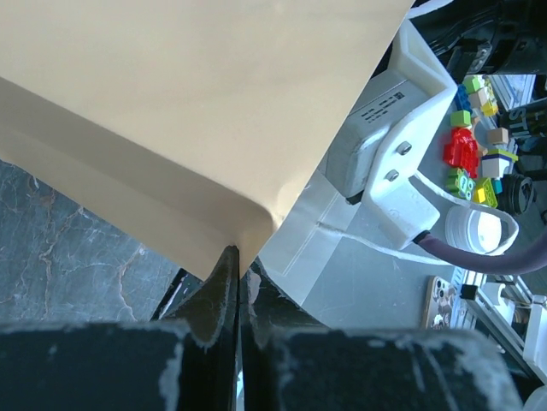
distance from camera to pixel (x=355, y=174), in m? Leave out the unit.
0.15
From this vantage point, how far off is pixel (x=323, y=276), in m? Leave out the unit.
0.49
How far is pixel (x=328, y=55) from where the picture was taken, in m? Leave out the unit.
0.14
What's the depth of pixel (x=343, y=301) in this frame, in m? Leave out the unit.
0.51
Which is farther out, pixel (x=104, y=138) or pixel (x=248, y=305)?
pixel (x=104, y=138)
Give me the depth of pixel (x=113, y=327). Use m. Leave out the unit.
0.03
